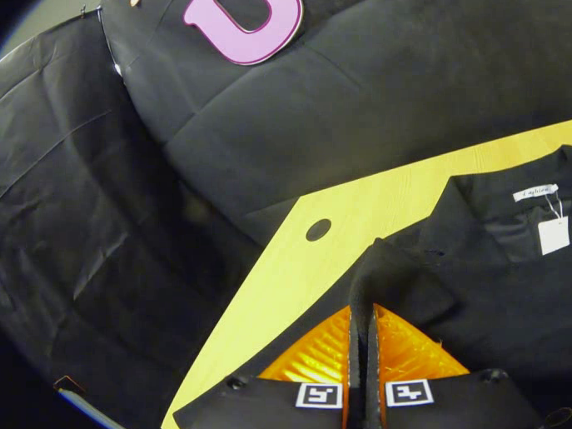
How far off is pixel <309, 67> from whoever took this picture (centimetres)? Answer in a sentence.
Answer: The camera sees pixel <309, 67> at a depth of 44.6 centimetres.
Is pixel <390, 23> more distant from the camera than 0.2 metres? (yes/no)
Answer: Yes.
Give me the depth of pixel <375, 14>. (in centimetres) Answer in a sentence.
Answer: Along the camera's viewing axis, pixel <375, 14> is 31.3 centimetres out.
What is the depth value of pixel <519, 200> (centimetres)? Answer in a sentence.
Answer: Pixel <519, 200> is at a depth of 20.1 centimetres.
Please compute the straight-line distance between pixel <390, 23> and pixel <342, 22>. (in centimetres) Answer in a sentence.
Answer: The estimated distance from pixel <342, 22> to pixel <390, 23> is 8.3 centimetres.
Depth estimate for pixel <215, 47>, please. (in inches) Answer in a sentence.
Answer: The distance between the lens and pixel <215, 47> is 19.5 inches.
